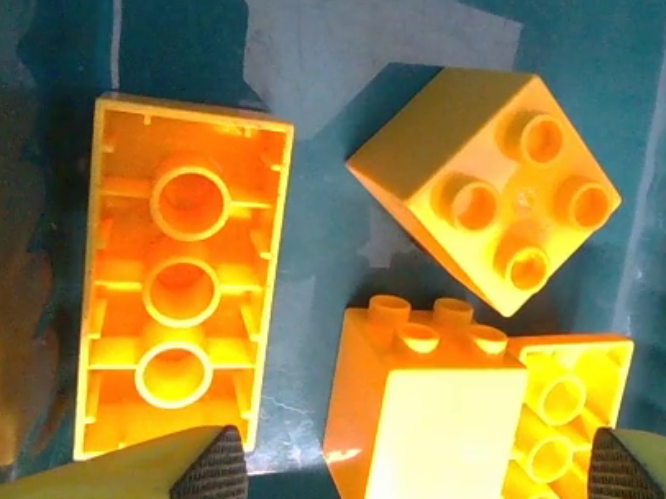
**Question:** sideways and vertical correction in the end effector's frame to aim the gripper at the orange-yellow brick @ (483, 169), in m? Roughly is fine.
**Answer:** The in-plane displacement from the gripper axis to the orange-yellow brick @ (483, 169) amounts to 0.01 m to the right and 0.03 m up.

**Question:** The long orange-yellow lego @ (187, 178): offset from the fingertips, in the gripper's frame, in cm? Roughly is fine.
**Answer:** Shift 4 cm to the left, 3 cm up and 4 cm forward.

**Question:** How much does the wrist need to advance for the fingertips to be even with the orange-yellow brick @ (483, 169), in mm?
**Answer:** Approximately 33 mm.

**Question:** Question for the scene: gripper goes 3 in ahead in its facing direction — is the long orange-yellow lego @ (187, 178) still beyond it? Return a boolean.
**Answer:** False

